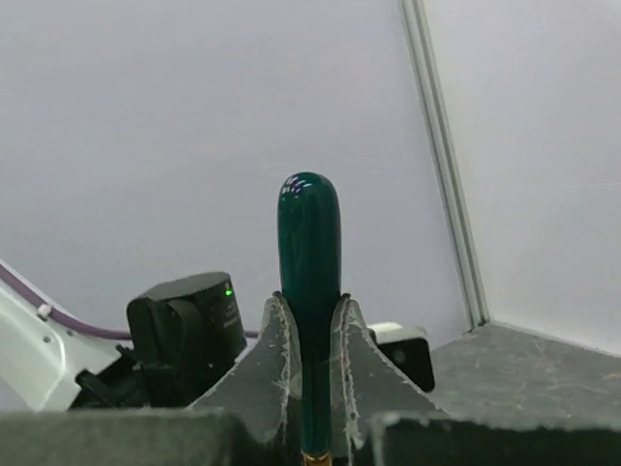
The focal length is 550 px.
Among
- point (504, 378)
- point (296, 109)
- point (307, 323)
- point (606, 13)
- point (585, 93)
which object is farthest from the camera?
point (296, 109)

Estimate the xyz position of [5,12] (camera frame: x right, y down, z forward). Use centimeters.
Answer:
(-39.4, -28.5, 72.8)

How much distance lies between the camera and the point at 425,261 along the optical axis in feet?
3.274

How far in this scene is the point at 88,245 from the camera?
78.3 cm

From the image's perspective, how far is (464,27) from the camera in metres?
0.872

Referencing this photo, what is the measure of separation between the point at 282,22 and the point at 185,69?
17.5 cm

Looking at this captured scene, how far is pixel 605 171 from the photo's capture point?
71.3cm

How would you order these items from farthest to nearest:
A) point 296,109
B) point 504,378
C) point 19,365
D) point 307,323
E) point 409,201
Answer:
point 409,201 > point 296,109 > point 504,378 > point 19,365 > point 307,323

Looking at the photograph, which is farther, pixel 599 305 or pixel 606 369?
pixel 599 305

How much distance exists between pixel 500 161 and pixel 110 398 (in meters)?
0.713

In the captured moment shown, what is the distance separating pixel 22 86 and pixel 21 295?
0.446 m

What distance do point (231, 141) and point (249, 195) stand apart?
3.47 inches

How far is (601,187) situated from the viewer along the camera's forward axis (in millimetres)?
725

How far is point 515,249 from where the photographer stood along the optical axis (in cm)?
90.4

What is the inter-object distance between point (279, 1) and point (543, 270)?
0.591 meters

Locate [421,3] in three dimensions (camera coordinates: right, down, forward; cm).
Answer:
(19.1, -39.3, 94.7)

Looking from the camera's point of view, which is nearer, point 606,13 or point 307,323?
point 307,323

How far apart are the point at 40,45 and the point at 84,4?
0.271 ft

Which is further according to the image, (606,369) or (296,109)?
(296,109)

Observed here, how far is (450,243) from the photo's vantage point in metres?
1.017

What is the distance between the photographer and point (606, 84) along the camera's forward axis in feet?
2.229

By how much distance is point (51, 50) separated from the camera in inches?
29.58

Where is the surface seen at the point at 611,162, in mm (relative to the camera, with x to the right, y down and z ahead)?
(390, -91, 702)
